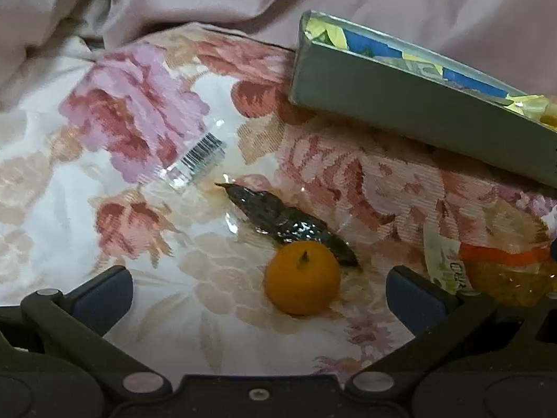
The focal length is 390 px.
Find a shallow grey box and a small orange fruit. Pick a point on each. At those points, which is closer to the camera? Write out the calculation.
Shallow grey box: at (370, 91), depth ≈ 19.5 cm
Small orange fruit: at (302, 276), depth ≈ 17.0 cm
Comparison: 17.0 < 19.5
Closer: small orange fruit
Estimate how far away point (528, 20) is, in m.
0.434
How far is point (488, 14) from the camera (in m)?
0.435
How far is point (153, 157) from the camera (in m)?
0.225
